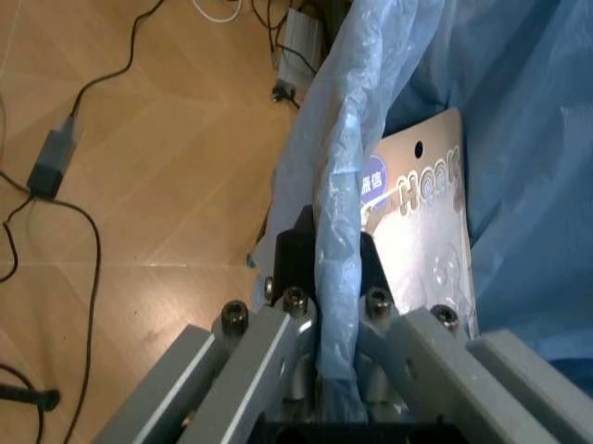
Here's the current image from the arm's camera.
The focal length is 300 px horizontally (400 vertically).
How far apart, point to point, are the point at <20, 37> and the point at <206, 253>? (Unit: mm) 697 millimetres
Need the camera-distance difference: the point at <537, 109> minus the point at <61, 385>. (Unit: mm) -486 millimetres
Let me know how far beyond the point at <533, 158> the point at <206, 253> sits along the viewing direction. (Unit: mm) 634 millimetres
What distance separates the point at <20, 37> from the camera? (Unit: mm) 831 millimetres
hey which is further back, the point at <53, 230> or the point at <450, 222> the point at <53, 230>
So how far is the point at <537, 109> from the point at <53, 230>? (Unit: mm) 923 millimetres
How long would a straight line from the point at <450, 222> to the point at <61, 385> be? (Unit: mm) 813 millimetres
